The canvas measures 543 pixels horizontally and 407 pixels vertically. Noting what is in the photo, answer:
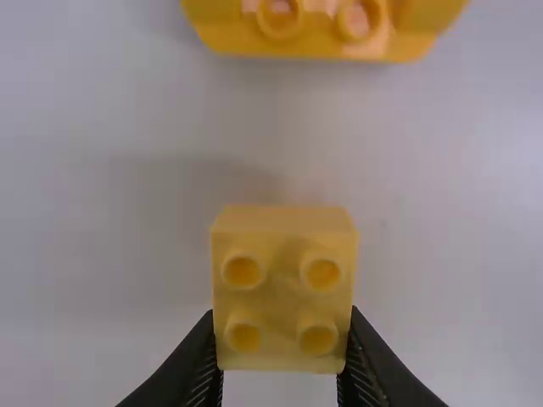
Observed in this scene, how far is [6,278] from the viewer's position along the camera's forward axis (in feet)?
0.365

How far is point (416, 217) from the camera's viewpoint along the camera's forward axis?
0.107 metres

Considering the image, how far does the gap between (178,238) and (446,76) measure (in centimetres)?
9.3

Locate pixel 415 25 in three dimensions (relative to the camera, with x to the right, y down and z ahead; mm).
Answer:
(27, -36, 66)

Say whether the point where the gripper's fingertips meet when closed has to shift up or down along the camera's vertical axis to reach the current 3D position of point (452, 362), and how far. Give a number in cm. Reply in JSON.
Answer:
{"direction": "down", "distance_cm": 2.8}

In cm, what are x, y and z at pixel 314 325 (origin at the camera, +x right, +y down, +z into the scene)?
(0.8, 2.7, 7.5)

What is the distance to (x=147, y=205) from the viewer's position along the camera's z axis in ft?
0.338

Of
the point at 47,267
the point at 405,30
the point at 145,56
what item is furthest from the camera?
the point at 47,267

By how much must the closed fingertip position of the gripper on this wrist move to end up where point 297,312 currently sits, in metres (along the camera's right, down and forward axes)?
(0.004, -0.010, -0.018)

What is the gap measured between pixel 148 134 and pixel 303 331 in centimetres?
6.8

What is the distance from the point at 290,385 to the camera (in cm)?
13.3

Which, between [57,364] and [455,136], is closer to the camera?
[455,136]

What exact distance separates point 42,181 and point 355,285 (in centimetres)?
10.6

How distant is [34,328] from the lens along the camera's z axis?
0.119 meters

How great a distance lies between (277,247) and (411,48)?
2.03 inches

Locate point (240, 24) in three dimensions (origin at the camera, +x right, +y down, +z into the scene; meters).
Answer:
(-0.008, -0.037, 0.066)

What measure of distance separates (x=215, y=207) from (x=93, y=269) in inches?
1.89

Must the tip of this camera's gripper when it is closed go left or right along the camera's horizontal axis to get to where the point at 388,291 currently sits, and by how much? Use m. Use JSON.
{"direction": "right", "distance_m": 0.038}

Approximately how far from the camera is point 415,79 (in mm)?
92

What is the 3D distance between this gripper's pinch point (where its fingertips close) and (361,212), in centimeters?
4.3

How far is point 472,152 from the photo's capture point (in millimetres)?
100

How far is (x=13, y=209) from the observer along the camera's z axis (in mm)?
102

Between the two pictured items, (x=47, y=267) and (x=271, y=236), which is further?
(x=47, y=267)

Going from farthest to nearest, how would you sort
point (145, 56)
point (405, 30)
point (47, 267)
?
point (47, 267) → point (145, 56) → point (405, 30)

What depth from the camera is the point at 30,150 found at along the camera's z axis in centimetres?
9.6

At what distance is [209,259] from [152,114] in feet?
0.160
